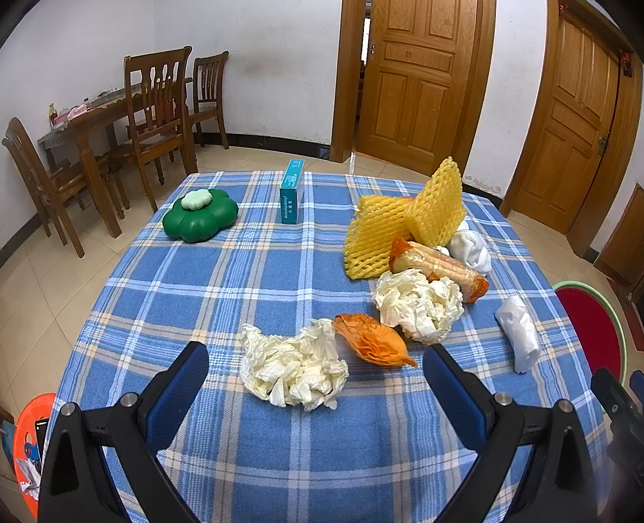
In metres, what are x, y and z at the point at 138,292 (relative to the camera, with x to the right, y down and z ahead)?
(-0.185, 0.030, 0.213)

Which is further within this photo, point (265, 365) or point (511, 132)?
point (511, 132)

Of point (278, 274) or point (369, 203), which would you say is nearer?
point (369, 203)

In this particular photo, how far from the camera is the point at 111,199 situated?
1156 mm

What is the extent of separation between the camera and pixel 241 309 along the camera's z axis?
21.2 centimetres

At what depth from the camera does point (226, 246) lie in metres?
0.269

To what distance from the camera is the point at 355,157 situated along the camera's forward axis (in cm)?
199.9

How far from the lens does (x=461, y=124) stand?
56.35 inches

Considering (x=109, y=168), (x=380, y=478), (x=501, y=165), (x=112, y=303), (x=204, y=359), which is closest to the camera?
(x=204, y=359)

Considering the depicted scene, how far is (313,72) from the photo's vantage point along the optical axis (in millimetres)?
1471

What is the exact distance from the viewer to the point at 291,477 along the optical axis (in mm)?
118

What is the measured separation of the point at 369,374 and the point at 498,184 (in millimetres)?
1865

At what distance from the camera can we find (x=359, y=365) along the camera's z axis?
0.181 metres

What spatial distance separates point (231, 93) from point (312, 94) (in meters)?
0.741

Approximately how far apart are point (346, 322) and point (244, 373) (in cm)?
8.1

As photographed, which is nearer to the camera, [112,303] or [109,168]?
[112,303]

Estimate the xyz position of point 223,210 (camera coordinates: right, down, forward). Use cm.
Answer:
(-11.5, -6.0, 28.4)

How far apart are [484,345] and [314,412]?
161 millimetres

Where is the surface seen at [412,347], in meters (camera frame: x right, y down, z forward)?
(0.074, 0.069, 0.193)

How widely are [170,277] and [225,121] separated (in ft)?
7.426

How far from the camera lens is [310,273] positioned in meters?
0.246

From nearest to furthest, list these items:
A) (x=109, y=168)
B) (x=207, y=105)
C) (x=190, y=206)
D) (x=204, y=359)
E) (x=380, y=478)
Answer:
(x=204, y=359), (x=380, y=478), (x=190, y=206), (x=109, y=168), (x=207, y=105)

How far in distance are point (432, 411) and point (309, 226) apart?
232 millimetres
